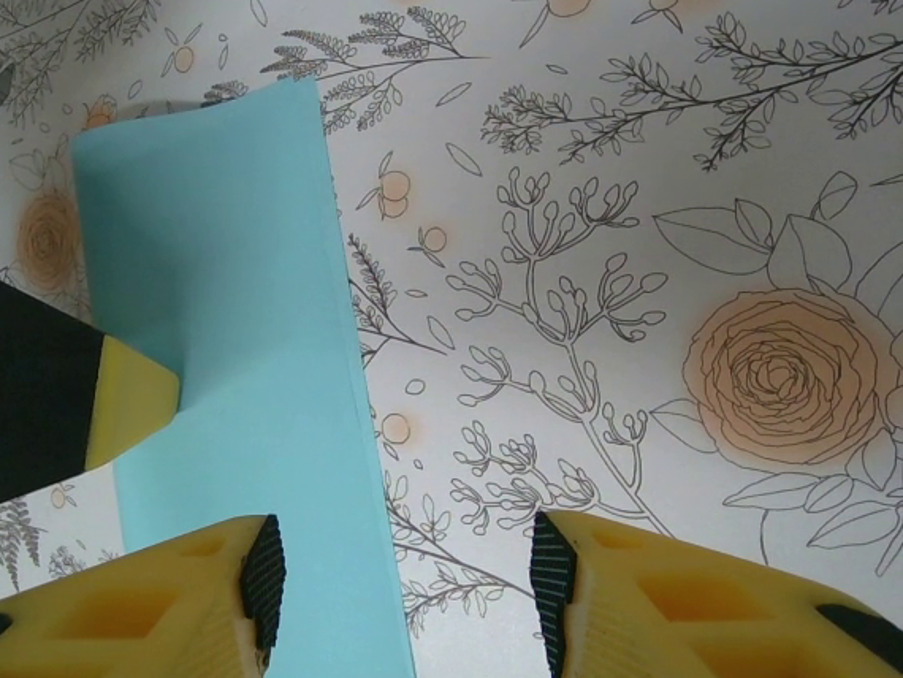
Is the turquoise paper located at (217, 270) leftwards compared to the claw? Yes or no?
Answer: Yes.
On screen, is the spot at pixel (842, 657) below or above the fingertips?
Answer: Below.
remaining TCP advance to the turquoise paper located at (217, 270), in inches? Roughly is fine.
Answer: About 5 inches.
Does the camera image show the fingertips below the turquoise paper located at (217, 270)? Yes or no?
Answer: Yes.
